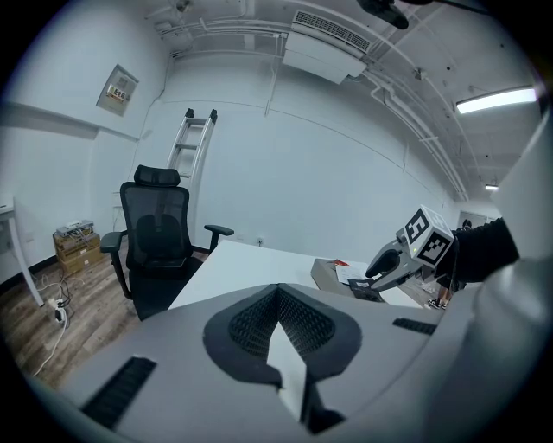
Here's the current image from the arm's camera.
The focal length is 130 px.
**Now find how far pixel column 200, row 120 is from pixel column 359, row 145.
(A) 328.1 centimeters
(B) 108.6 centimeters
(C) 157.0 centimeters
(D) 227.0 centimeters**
D

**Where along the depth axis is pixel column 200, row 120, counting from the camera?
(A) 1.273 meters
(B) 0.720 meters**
A

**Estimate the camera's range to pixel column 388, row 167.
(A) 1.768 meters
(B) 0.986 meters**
A

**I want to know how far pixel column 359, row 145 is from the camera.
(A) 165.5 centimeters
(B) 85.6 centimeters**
A

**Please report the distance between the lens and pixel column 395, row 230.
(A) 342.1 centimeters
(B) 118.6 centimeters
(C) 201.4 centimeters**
C

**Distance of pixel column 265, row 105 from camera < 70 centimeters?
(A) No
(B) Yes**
A

